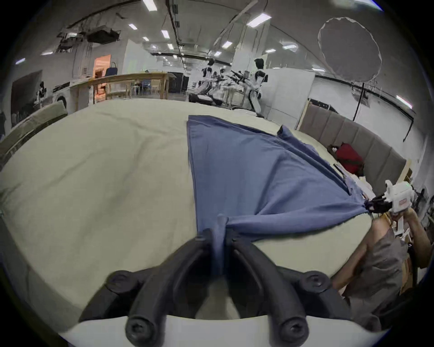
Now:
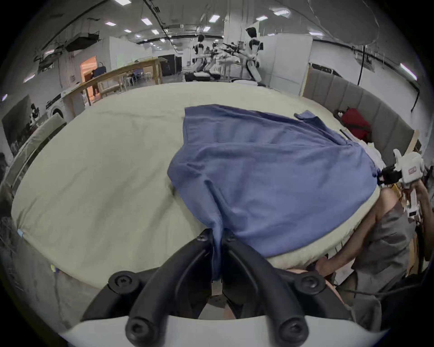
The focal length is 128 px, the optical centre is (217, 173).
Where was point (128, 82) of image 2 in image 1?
[134, 90]
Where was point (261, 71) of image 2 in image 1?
[262, 102]
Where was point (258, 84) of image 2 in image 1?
[257, 115]
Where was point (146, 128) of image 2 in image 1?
[148, 139]
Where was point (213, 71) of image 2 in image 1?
[216, 96]
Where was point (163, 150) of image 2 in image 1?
[164, 165]
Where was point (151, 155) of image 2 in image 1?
[150, 168]
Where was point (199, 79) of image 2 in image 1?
[202, 102]
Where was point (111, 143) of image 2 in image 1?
[108, 145]
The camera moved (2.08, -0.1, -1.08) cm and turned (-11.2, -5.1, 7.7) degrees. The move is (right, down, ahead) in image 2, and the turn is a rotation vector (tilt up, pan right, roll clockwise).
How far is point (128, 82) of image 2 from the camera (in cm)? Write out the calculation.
Same point in image 1: (134, 90)
Lens distortion: too large to triangulate
Depth by eye: about 376.7 cm
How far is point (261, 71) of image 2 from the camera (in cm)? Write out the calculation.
Same point in image 1: (262, 102)
Lens distortion: too large to triangulate
Depth by eye: about 265.3 cm
